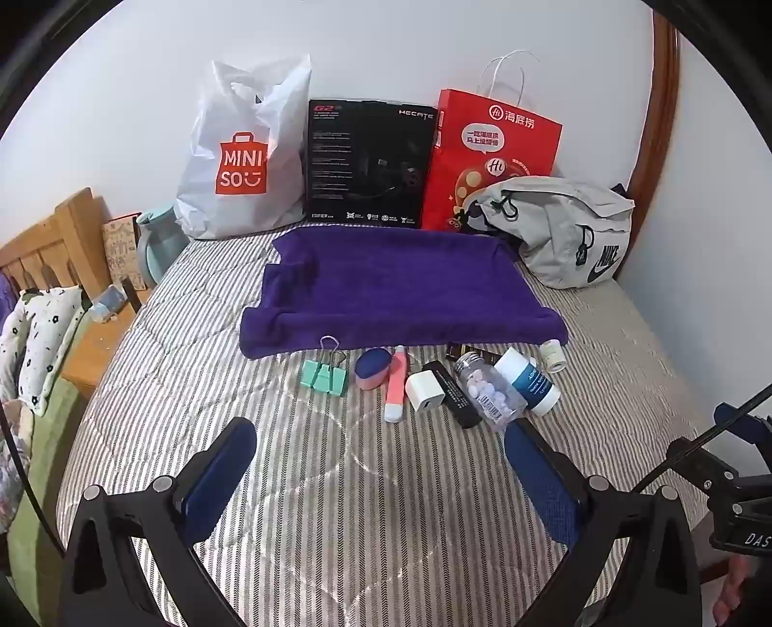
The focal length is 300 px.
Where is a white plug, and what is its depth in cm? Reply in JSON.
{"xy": [423, 391], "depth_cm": 25.8}
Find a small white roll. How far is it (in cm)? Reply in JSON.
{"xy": [553, 355], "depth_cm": 30.5}
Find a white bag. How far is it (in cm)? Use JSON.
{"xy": [241, 159], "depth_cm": 35.7}
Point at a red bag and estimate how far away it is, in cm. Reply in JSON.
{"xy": [497, 154], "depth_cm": 40.2}
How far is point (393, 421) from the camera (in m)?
0.26
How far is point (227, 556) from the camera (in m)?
0.16
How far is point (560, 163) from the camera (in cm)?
49.5
